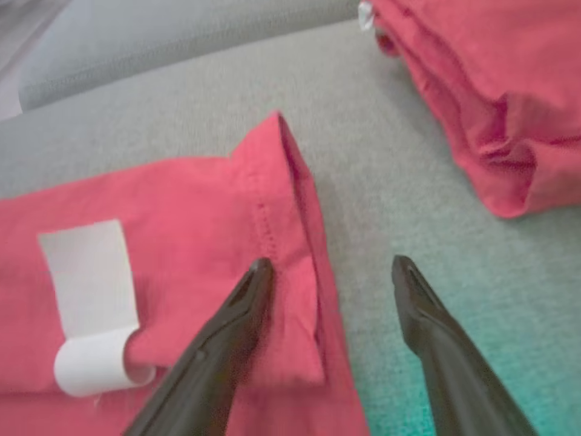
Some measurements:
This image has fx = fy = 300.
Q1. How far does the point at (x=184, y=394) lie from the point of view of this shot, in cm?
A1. Depth: 6.1cm.

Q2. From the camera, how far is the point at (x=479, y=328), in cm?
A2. The camera is 8.8cm from the point at (x=479, y=328).

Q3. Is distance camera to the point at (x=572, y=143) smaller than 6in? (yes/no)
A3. Yes.

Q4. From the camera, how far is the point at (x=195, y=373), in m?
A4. Estimated at 0.066m.

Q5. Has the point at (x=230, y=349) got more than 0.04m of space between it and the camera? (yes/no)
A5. Yes.

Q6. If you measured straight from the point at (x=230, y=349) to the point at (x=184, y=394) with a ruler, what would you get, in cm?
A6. About 1.5cm.

